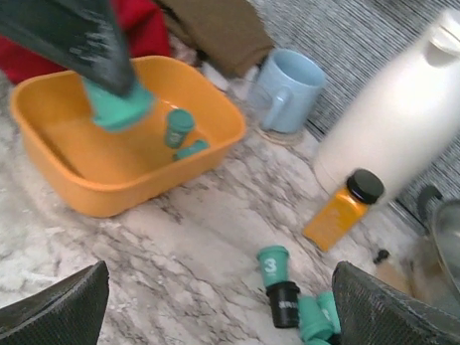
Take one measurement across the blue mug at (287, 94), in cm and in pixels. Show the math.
Physical span ≈ 9.2 cm
Endpoints: (257, 78), (312, 107)
Span in pixels = √((312 − 257)² + (107 − 78)²) = 62 px
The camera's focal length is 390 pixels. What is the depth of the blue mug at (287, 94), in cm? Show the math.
Depth = focal length × physical span ÷ span in pixels = 390 × 9.2 ÷ 62 = 57.9 cm
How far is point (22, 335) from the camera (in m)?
0.085
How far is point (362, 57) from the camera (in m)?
0.611
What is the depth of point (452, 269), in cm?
55.5
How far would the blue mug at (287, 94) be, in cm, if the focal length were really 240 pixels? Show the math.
Depth = focal length × physical span ÷ span in pixels = 240 × 9.2 ÷ 62 = 35.6 cm
